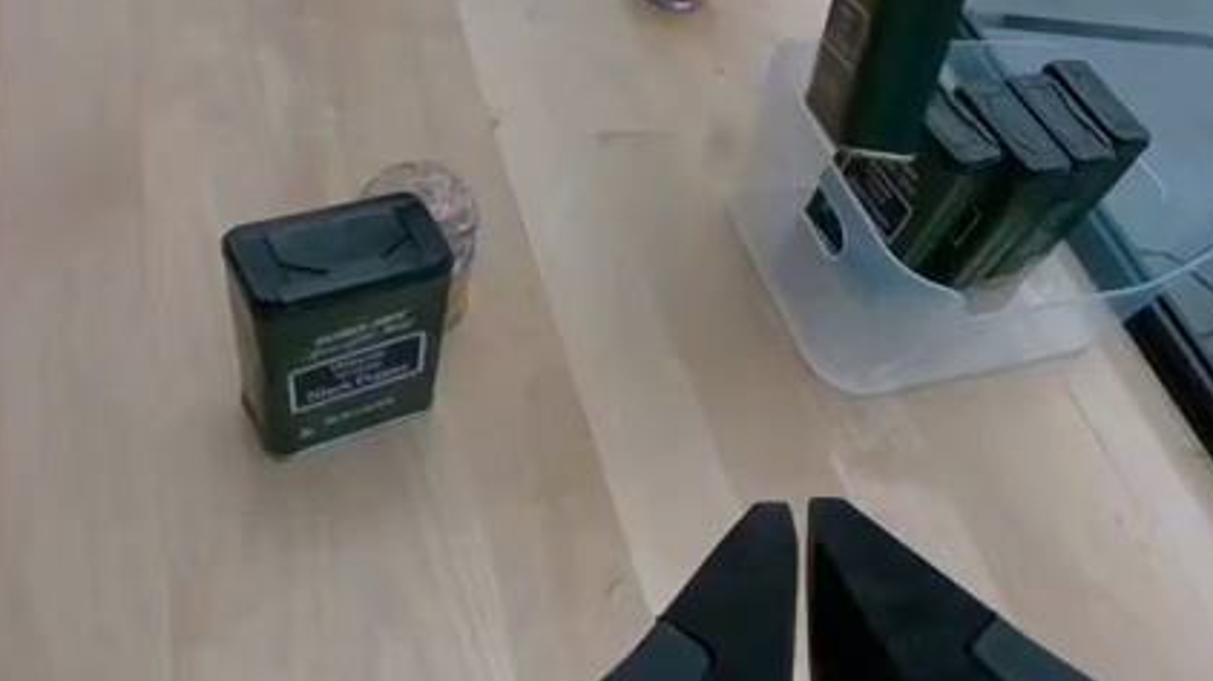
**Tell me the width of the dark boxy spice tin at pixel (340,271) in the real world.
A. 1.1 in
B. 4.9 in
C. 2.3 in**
C

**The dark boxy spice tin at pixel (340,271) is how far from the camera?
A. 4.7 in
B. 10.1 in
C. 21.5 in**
B

